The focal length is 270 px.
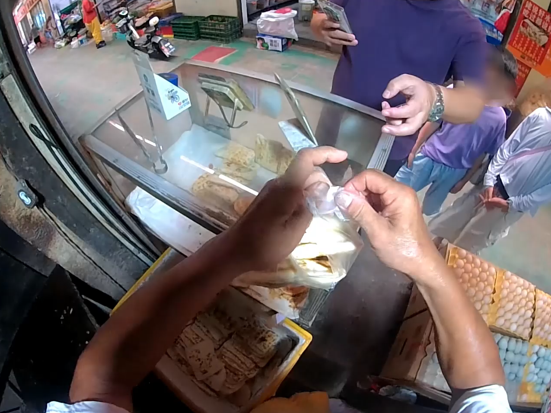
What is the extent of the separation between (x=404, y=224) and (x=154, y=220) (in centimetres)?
82.3

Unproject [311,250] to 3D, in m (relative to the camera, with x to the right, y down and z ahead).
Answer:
(0.046, 0.056, 0.336)

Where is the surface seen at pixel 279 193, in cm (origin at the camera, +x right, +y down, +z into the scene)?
(0.4, -1.2, 24.7)

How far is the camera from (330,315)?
1.467 m

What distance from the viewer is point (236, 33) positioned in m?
3.206

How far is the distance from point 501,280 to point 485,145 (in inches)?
24.06

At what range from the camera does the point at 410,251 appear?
0.238 meters

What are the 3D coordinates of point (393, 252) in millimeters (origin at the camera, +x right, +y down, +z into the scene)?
(117, 47, 243)

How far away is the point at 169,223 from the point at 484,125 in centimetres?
128.9

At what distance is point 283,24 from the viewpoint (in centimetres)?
256.8

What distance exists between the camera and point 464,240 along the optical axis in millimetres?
1121

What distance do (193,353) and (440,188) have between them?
4.508ft

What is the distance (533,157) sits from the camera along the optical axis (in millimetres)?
658

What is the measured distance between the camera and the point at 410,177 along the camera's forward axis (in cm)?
125.4

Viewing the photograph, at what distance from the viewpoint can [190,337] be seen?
92.2 centimetres

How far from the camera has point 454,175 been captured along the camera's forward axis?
1.057 meters
